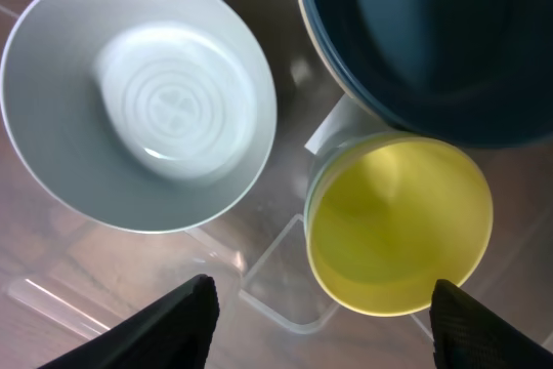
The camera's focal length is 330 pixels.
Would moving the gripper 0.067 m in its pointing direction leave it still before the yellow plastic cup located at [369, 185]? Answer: Yes
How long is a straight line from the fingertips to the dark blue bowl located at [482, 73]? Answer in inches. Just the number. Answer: 8
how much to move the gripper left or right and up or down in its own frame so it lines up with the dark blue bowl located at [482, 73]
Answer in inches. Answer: 4 right / 2 up
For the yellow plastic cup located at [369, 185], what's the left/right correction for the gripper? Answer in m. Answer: 0.03 right
